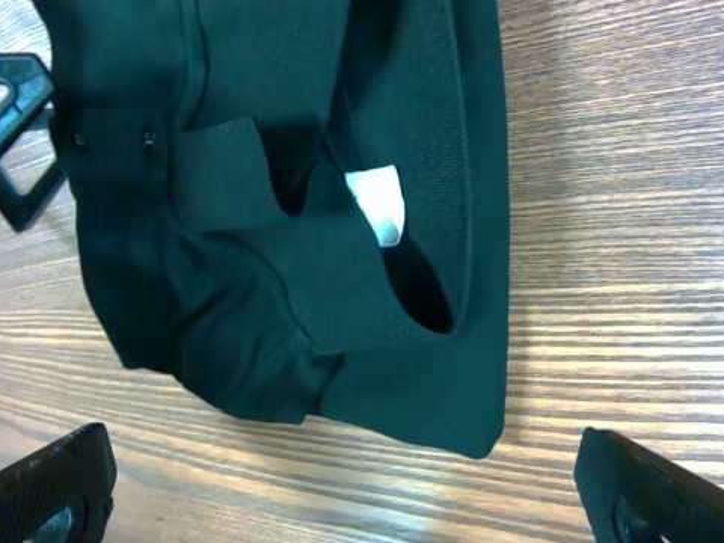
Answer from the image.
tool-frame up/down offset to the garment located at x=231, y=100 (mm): up: 50
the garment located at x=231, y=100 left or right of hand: left
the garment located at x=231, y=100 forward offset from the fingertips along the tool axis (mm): 154
